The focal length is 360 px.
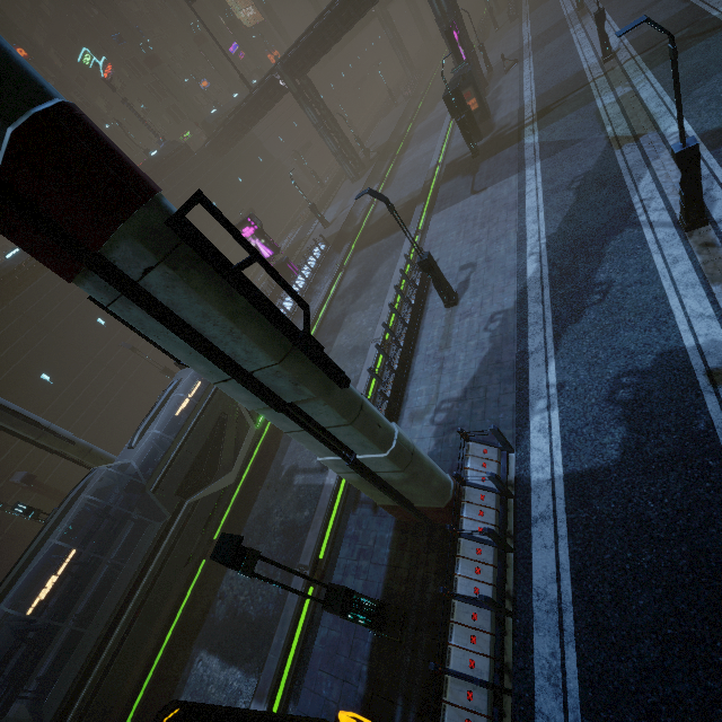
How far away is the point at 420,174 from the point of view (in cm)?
3138

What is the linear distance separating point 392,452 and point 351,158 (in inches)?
1545

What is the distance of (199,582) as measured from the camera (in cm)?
1493

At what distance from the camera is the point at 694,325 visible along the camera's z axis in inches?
343

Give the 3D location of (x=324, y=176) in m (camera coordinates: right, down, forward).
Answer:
(-5.41, -27.21, 53.25)

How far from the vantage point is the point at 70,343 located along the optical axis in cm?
2706

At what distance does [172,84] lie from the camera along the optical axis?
143 feet

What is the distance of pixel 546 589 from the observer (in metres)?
7.20

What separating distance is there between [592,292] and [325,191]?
4149 cm

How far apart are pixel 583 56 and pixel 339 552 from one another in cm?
3200

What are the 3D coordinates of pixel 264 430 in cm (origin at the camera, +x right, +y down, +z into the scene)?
(-514, 370, 1923)

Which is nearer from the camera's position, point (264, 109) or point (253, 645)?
point (253, 645)

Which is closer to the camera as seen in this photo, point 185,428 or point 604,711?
point 604,711

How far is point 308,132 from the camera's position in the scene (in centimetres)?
5562

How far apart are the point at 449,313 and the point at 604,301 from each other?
5416 mm

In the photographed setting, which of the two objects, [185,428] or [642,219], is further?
[185,428]

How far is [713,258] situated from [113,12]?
59005mm

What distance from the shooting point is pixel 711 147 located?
39.2ft

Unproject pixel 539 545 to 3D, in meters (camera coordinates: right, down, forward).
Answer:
(3.84, 3.96, 7.75)

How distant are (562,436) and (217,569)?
561 inches

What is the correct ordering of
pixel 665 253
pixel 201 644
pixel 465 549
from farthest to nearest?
1. pixel 201 644
2. pixel 665 253
3. pixel 465 549

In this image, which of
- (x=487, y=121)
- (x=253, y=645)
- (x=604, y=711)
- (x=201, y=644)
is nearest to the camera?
(x=604, y=711)

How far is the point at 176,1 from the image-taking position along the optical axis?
46.6 m
